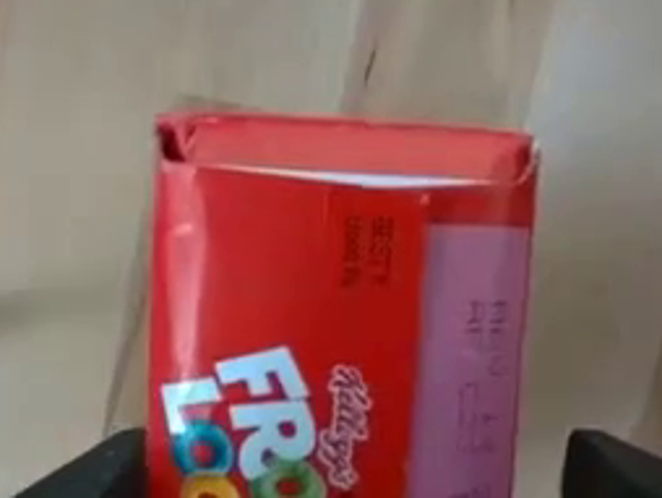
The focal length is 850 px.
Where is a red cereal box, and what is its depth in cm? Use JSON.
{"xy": [340, 235], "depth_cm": 8.4}
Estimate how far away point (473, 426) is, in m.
0.088
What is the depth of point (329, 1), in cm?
20.0
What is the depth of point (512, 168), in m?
0.086
